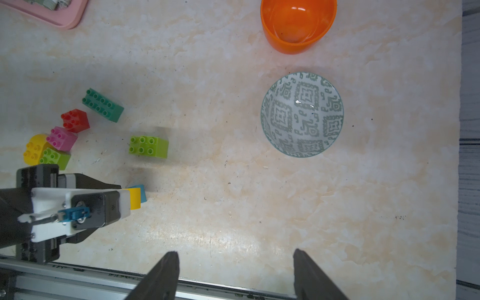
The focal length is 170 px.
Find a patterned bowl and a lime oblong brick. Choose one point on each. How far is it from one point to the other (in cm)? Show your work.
Patterned bowl: pixel (302, 105), depth ≈ 27.2 cm
Lime oblong brick: pixel (147, 146), depth ≈ 28.5 cm
Gap in the image plane ≈ 26.5 cm
Depth gap = 28.5 - 27.2 = 1.3 cm
Straight-line distance = √(gap in the image plane² + depth gap²) = √(26.5² + 1.3²) = 26.5 cm
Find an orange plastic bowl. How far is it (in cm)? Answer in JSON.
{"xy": [297, 22], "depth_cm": 28.1}
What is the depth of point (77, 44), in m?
0.333
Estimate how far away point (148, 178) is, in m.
0.313
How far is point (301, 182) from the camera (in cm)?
28.8
